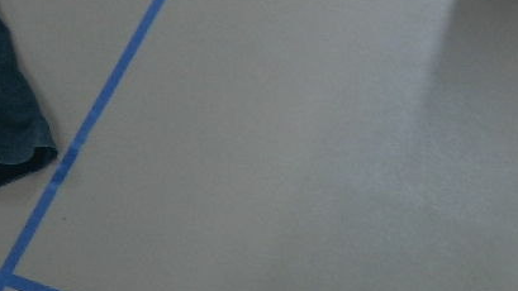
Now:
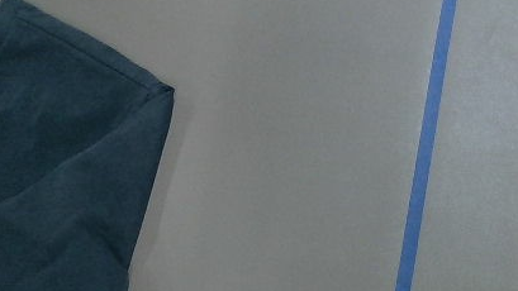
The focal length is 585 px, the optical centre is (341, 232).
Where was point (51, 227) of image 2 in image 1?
out of view
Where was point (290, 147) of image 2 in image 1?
[45, 1]
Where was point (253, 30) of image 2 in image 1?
out of view
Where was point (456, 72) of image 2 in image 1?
out of view
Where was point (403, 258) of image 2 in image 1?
[103, 92]
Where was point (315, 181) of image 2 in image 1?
[56, 28]
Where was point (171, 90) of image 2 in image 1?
out of view
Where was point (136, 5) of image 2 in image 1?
out of view
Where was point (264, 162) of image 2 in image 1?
[21, 8]
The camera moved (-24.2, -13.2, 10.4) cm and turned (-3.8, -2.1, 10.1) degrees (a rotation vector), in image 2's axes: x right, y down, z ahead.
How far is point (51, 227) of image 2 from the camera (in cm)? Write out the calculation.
Same point in image 1: out of view, so can't triangulate
Depth by eye ≈ 39.5 cm
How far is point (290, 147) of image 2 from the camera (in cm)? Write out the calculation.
Same point in image 1: (45, 1)
Lens distortion: small
With the camera's turn undone = (45, 1) rotated by (3.8, 2.1, -10.1) degrees = (25, 15)
Shift in x = 25 - 290 = -265 px
Pixels from centre = 25 - 341 = -316 px
Depth = (focal length * move right - pixels from centre * move ahead) / shift = (585 * (-24.2) - (-316) * 10.4) / (-265) = (-14157 - (-3286.4)) / (-265) = -10870.6 / (-265) = 41.0 cm
